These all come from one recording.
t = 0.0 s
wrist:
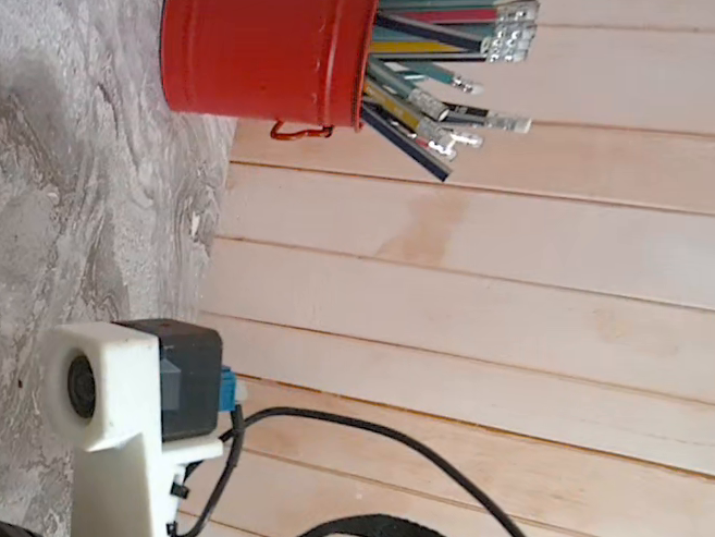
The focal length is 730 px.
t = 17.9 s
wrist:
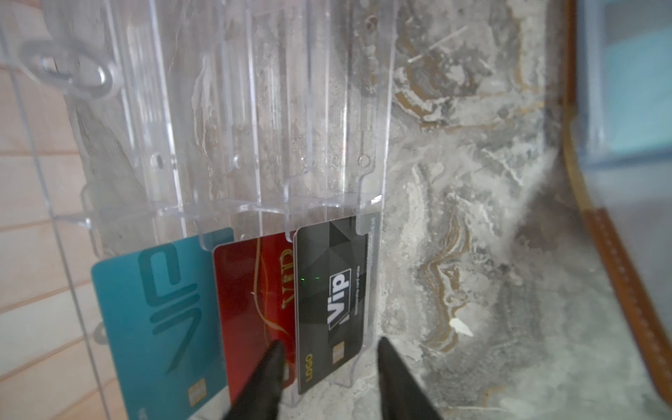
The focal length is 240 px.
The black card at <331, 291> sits 122mm from the camera.
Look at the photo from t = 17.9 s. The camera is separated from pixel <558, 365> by 117mm.
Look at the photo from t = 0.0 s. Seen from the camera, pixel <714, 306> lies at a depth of 714mm.
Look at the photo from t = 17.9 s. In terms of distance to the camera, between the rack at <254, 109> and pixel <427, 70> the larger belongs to the rack at <254, 109>.
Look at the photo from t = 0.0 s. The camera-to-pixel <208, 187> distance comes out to 599mm.
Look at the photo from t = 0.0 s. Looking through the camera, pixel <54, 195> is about 331mm away.
